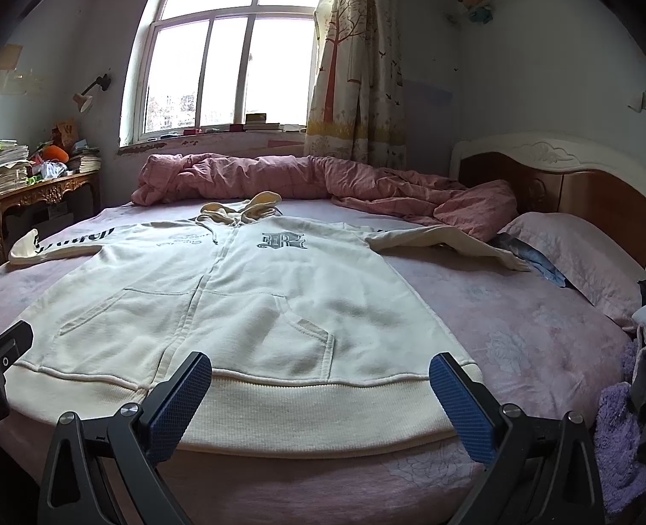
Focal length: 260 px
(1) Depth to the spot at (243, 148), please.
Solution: 136.4 centimetres
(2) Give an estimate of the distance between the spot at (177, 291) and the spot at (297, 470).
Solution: 28.8 centimetres
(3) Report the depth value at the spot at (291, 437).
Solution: 14.5 centimetres
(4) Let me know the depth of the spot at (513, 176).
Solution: 103.8 centimetres
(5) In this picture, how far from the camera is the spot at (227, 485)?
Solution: 11.2 centimetres
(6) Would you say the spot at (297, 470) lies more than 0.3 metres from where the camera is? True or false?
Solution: false
